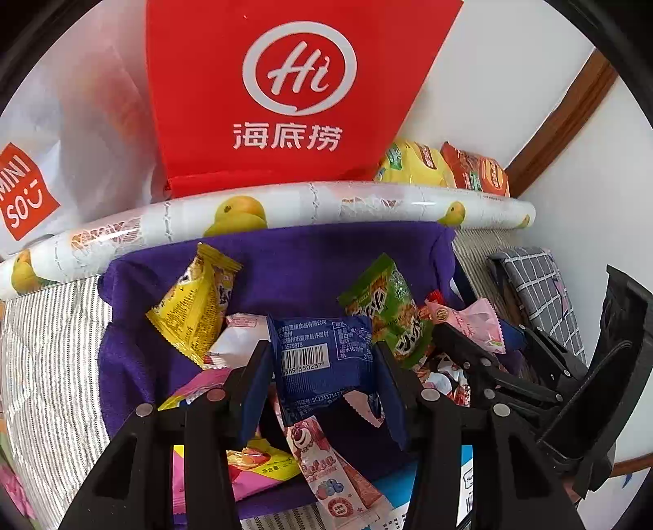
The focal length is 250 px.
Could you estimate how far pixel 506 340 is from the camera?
161mm

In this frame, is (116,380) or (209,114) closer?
(116,380)

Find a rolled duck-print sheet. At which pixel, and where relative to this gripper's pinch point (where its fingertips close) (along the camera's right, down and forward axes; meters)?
(286, 208), offset (-0.028, -0.095, 0.064)

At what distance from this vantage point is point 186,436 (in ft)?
0.17

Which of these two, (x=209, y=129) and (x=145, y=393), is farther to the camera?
(x=209, y=129)

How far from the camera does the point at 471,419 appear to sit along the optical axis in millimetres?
64

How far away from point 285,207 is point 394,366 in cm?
15.0

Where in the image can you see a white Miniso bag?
[29, 192]

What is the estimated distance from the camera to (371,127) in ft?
0.64

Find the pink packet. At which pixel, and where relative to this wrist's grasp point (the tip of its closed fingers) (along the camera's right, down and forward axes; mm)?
(469, 322), offset (114, -4, 37)

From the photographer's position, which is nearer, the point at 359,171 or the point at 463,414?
the point at 463,414

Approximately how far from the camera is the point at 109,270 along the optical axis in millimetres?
152

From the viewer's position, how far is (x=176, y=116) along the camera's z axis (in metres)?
0.14

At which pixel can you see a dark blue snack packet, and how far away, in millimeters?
(323, 359), 107 millimeters

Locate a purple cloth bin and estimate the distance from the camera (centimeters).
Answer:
(286, 265), 22.1 centimeters

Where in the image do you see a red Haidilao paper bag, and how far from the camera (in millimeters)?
(286, 90), 145 millimeters

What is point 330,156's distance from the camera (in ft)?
0.71

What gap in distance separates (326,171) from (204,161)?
11.9 centimetres

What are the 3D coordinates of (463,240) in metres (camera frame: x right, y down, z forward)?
(0.205, -0.062, 0.321)

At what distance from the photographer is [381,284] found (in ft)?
0.56

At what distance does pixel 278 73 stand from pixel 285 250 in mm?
148

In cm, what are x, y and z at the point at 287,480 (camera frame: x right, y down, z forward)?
(-2.3, 13.1, 12.8)

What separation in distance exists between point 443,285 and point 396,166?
0.512ft
